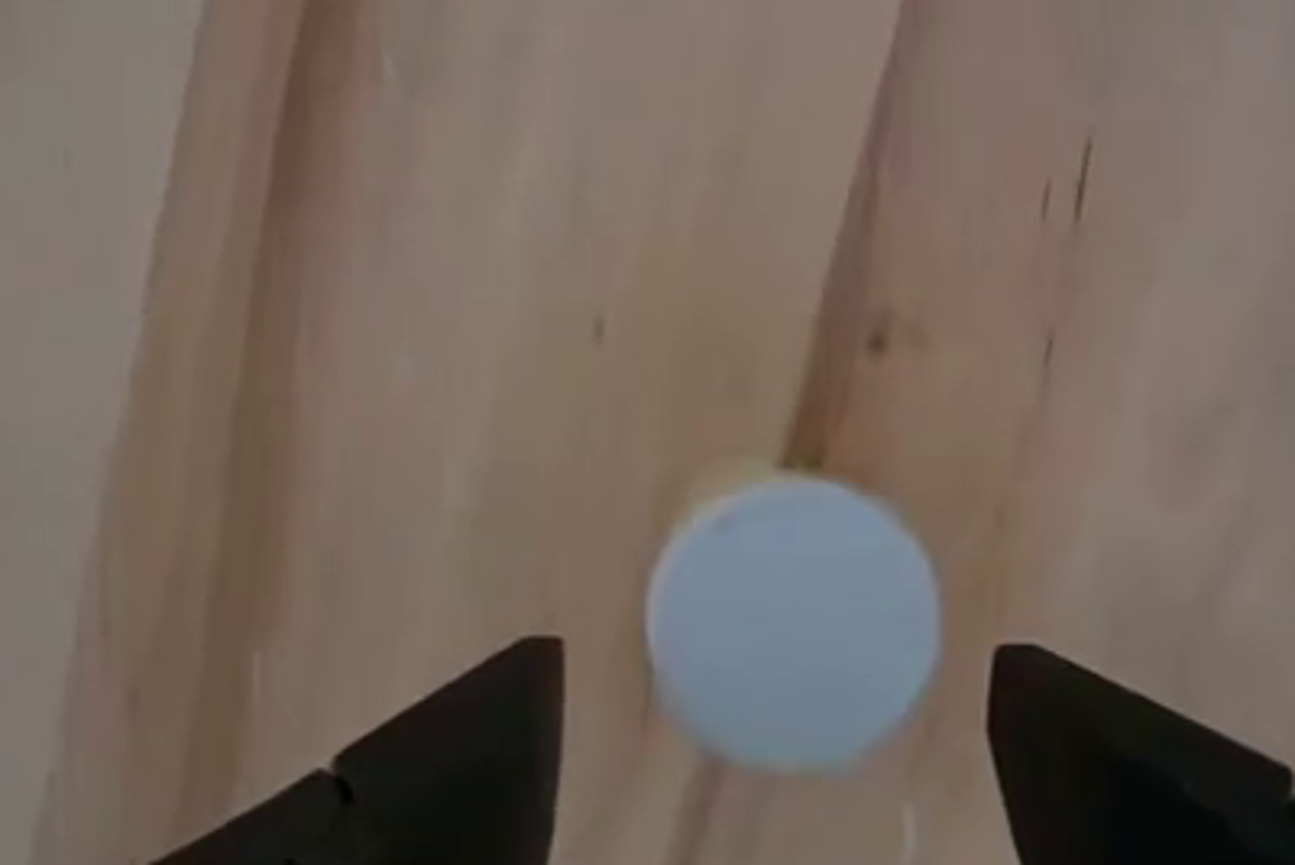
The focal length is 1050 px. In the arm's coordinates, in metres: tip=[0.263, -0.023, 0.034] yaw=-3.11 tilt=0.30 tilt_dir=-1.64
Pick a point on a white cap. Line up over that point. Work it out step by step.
White cap: at (791, 578)
Going straight down, the gripper lands at: (797, 700)
Offset right in the picture: about -0.001 m
Offset up in the picture: about 0.013 m
Picture right, in the arm's axes = (cos(yaw), sin(yaw)) = (cos(-3.11), sin(-3.11)) = (-1.000, -0.032)
Picture up, in the arm's axes = (-sin(yaw), cos(yaw)) = (0.032, -1.000)
Move = offset right * picture right + offset up * picture up = -0.001 * (-1.000, -0.032) + 0.013 * (0.032, -1.000) = (0.001, -0.013) m
New position = tip + move = (0.263, -0.023) + (0.001, -0.013) = (0.264, -0.036) m
Distance to move = sqrt(0.001^2 + (-0.013)^2) = 0.013 m
Lined up already (within 0.02 m)? 0.013 < 0.02, so yes
